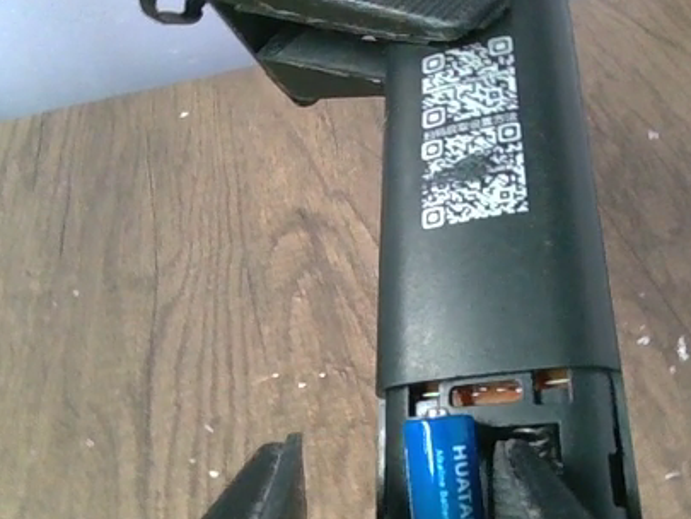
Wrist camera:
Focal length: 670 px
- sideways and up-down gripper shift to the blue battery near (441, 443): Right 0.002m; up 0.009m
